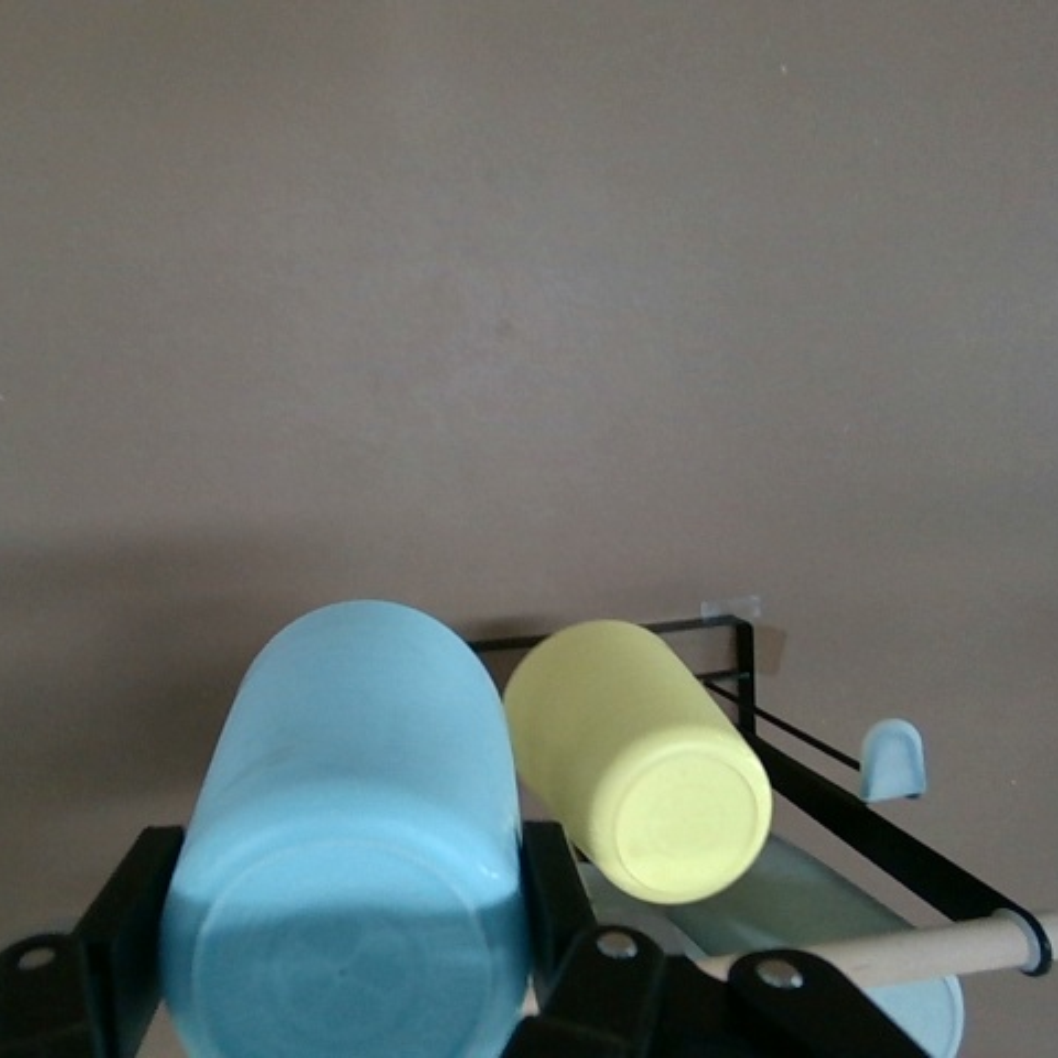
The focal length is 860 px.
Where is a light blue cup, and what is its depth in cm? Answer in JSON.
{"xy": [344, 913], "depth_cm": 12.2}
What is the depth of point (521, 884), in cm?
13.8
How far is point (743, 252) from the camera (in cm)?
40.4
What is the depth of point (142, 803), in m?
0.388
